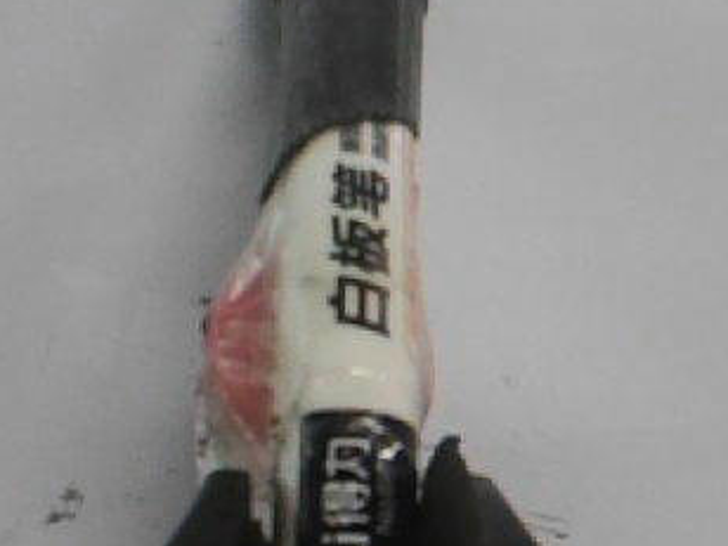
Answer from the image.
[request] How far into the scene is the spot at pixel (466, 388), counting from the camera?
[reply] About 186 millimeters from the camera.
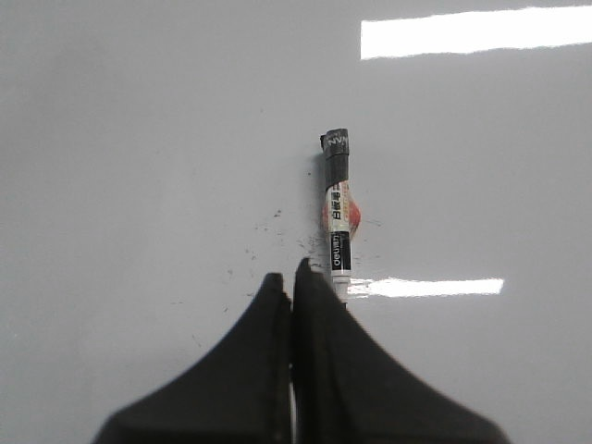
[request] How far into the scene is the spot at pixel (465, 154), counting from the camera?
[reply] About 364 millimeters from the camera.
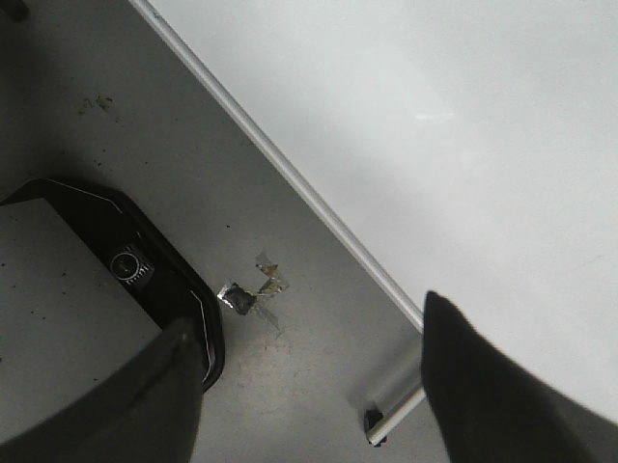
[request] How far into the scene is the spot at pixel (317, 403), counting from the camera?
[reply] About 1055 millimeters from the camera.
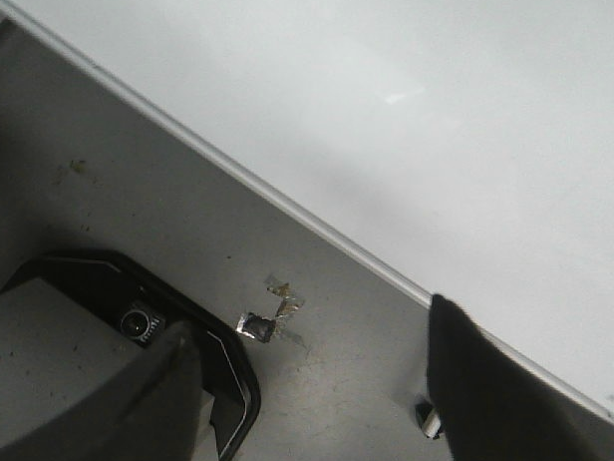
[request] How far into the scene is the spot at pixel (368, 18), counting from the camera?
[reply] About 276 millimeters from the camera.
